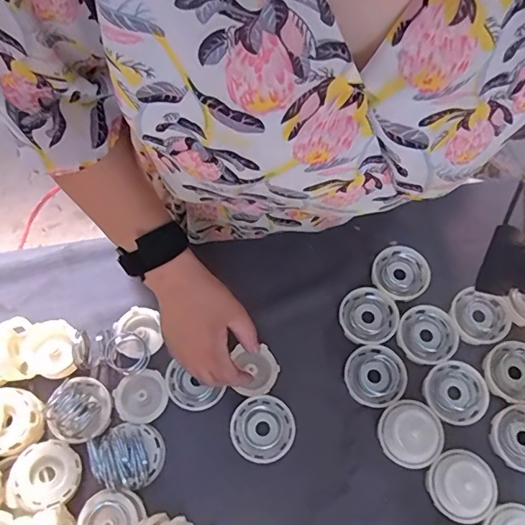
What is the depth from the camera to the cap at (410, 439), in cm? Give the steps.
Opposite edges: (410, 399), (410, 469)
Actual size across the line of sight ≈ 6.7 cm
Size in the image = 469 − 399 = 70 px
Focal length ≈ 490 px
Distance from the camera = focal length × actual size ÷ size in the image = 490 × 6.7 ÷ 70 = 46.9 cm
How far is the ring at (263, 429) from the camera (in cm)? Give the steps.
Opposite edges: (263, 394), (263, 464)
Actual size across the line of sight ≈ 6.9 cm
Size in the image = 464 − 394 = 70 px
Distance from the camera = focal length × actual size ÷ size in the image = 490 × 6.9 ÷ 70 = 48.3 cm
